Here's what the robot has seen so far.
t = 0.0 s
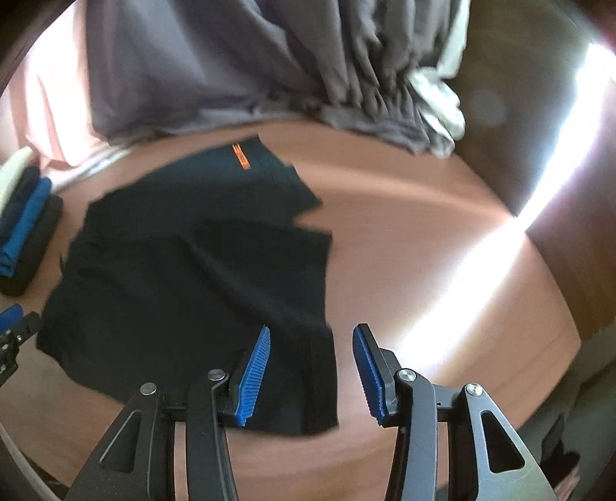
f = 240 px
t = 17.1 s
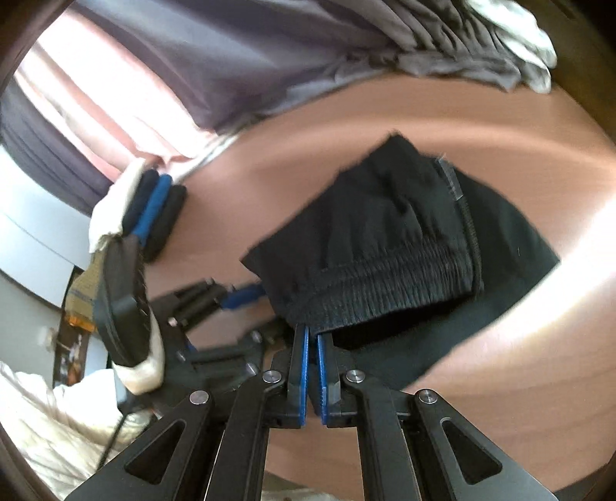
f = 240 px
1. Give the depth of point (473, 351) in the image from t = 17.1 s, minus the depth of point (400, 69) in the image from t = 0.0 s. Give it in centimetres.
-18.9 cm
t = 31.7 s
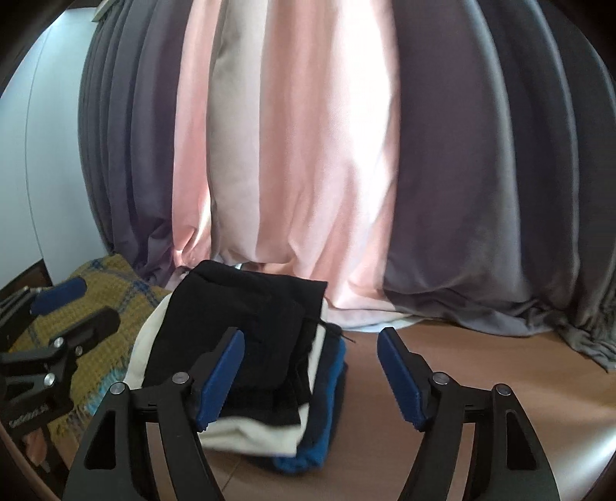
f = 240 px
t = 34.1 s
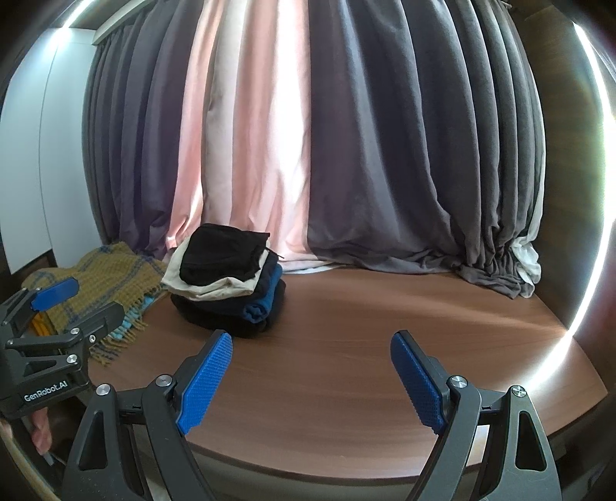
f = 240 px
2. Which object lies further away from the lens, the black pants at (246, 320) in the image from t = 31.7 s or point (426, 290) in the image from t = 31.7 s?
point (426, 290) in the image from t = 31.7 s
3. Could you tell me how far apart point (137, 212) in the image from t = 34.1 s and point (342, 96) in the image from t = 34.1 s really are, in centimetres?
81.6 cm
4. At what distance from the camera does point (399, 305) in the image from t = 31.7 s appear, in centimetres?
42.6 cm
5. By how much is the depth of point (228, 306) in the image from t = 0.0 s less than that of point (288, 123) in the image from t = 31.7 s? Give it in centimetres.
13.4 cm
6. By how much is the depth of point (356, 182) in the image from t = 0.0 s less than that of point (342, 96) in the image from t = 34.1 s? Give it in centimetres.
19.2 cm
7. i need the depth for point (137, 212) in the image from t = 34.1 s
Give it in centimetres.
73.4 cm
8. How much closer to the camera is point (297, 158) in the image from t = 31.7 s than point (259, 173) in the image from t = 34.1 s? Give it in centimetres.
27.1 cm
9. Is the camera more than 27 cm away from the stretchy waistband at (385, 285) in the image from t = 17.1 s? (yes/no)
no
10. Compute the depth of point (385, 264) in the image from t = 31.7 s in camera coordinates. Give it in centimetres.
39.8 cm
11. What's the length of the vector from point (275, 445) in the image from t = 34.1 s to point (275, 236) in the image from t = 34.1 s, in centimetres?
54.8 cm
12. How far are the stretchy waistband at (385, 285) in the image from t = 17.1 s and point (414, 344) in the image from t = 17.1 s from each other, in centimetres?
4.5 cm
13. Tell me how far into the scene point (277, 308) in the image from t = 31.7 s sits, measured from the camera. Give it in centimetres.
24.2 cm
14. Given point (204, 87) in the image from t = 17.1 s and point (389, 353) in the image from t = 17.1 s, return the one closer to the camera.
point (389, 353) in the image from t = 17.1 s
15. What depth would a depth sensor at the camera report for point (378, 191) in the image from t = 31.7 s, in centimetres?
35.6 cm
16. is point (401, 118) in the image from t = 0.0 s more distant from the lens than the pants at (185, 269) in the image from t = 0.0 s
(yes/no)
yes
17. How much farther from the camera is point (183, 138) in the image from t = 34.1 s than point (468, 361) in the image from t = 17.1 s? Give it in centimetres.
46.3 cm
